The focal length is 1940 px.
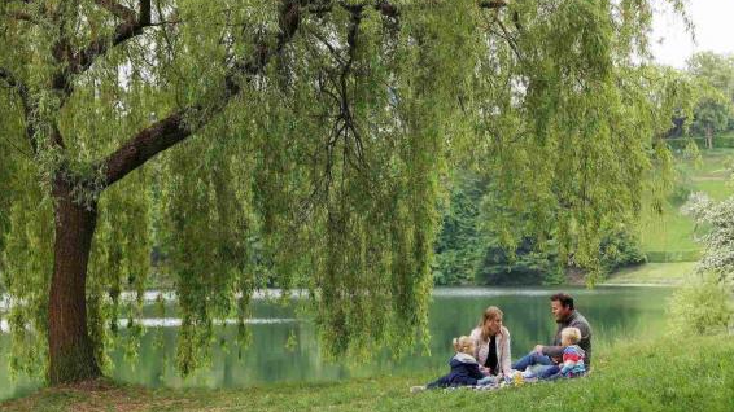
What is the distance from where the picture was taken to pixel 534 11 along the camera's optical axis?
69.7ft

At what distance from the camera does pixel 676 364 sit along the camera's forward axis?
1657 cm

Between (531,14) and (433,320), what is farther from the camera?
(433,320)

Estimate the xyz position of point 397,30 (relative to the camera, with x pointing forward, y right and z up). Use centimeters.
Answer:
(2211, 35, 200)

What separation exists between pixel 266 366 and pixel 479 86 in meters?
22.7

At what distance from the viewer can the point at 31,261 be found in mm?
26150

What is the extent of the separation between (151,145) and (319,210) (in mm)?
2280

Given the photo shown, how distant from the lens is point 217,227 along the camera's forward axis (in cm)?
2305

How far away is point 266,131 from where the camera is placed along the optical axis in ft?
68.2

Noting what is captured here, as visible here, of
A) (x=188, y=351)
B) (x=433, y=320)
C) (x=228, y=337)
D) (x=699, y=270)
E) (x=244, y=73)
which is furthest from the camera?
(x=433, y=320)

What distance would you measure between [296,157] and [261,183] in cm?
60

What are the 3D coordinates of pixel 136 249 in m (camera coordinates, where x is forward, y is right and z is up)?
(26.69, -3.17, -0.60)

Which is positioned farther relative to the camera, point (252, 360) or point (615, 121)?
point (252, 360)

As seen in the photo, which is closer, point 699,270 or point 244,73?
point 244,73

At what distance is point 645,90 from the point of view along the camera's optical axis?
23971mm

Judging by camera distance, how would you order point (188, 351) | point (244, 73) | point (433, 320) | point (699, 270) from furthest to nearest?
point (433, 320)
point (699, 270)
point (188, 351)
point (244, 73)

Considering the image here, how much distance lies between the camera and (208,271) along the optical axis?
917 inches

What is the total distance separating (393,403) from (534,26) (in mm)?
4927

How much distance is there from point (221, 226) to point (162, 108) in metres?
3.06

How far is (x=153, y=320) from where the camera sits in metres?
52.4

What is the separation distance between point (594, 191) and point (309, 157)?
335 centimetres

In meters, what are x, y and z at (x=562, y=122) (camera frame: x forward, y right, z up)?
(21.00, 2.11, 0.90)

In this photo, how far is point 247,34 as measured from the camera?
2020 cm
